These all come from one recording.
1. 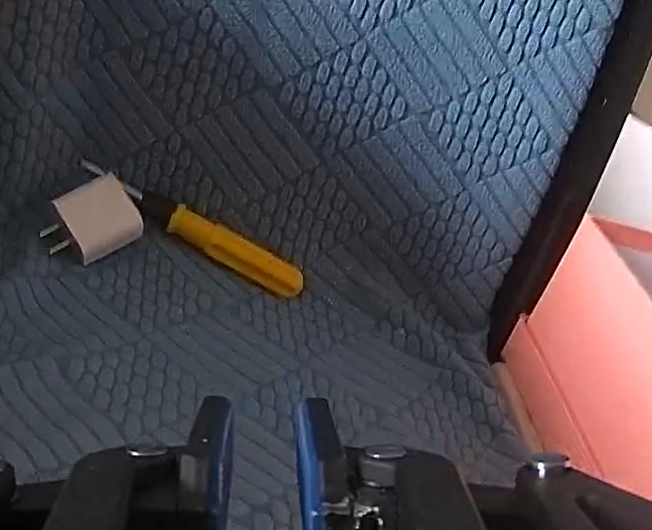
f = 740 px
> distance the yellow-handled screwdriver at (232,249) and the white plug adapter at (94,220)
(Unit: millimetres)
90 mm.
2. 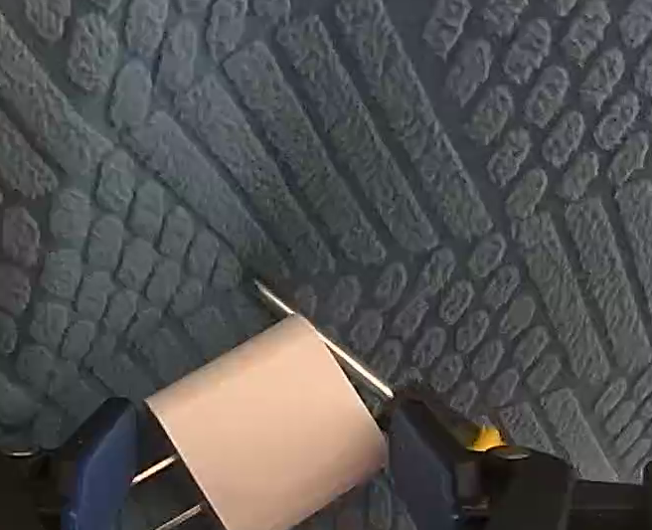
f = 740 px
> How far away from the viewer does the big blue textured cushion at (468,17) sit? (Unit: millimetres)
153 mm.
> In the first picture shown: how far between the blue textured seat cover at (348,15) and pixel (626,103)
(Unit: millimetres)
186 mm.
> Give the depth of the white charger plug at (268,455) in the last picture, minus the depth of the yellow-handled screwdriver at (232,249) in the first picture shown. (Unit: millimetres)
-336 mm.
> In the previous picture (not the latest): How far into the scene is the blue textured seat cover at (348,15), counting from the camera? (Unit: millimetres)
417 mm.
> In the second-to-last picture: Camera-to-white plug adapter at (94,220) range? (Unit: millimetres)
434 mm.
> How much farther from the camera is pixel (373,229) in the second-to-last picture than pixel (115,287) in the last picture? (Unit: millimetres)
324 mm.
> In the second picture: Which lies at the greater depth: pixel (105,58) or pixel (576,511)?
Pixel (105,58).
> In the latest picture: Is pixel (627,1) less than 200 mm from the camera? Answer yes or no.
Yes.
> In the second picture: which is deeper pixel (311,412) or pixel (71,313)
Pixel (71,313).
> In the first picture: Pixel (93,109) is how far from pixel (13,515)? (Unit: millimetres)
390 mm.
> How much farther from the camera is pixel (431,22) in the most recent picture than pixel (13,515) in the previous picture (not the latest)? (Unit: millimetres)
72 mm.
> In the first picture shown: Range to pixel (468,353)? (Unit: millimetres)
499 mm.
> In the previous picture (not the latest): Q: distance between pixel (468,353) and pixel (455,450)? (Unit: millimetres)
94 mm.
